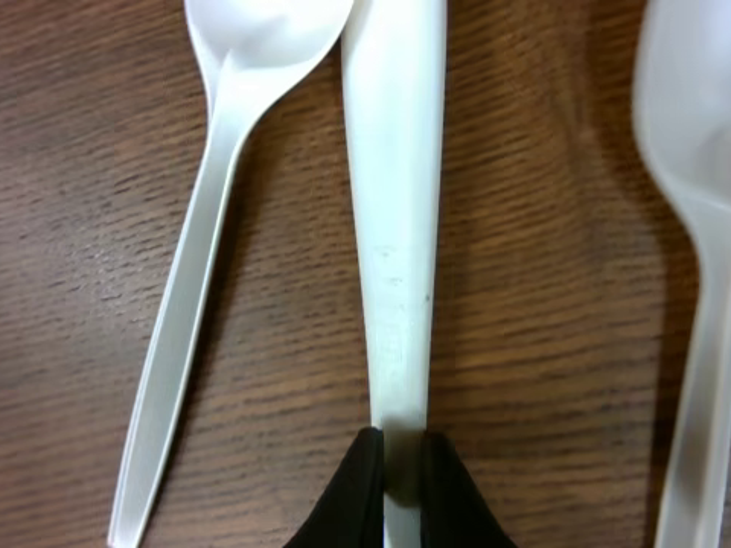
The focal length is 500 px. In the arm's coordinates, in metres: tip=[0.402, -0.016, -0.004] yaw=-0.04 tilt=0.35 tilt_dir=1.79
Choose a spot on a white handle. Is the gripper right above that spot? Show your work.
White handle: at (185, 294)
Where the gripper would land: (405, 434)
Error right in the image ~ -0.048 m
Error up in the image ~ 0.029 m
Image right, in the arm's axes = (cos(yaw), sin(yaw)) = (cos(-0.04), sin(-0.04)) = (0.999, -0.040)
Image up, in the arm's axes = (-sin(yaw), cos(yaw)) = (0.040, 0.999)
Move = error right * image right + error up * image up = -0.048 * (0.999, -0.040) + 0.029 * (0.040, 0.999) = (-0.047, 0.031) m
New position = tip + move = (0.402, -0.016) + (-0.047, 0.031) = (0.355, 0.015) m
Length of the move = sqrt((-0.047)**2 + 0.031**2) = 0.056 m
Lined up (within 0.02 m)? 0.056 >= 0.02, so no
